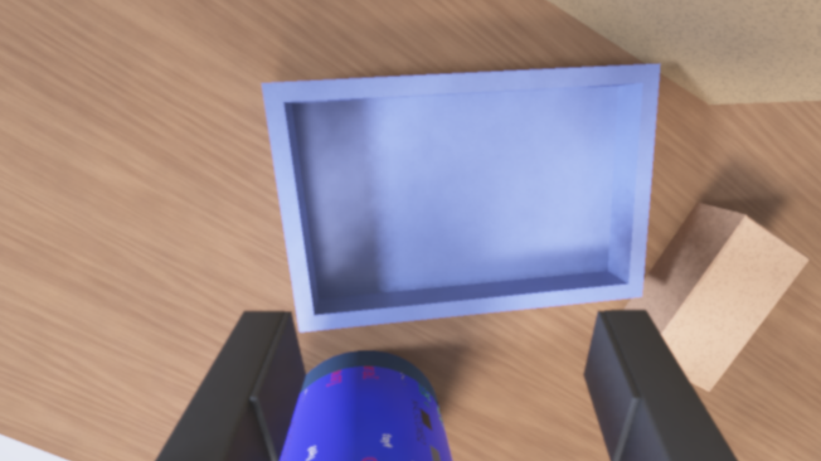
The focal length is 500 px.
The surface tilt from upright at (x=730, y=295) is 90°.
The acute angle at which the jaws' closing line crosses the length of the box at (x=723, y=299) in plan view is 60°.
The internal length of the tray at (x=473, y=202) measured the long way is 0.121 m.
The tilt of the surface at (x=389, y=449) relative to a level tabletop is 90°.
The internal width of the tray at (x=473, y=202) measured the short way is 0.073 m.
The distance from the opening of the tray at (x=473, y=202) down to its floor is 0.018 m.
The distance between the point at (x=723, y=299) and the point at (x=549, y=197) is 0.078 m.
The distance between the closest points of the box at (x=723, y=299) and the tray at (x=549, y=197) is 0.012 m.
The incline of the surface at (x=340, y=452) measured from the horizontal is 90°.
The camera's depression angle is 77°.
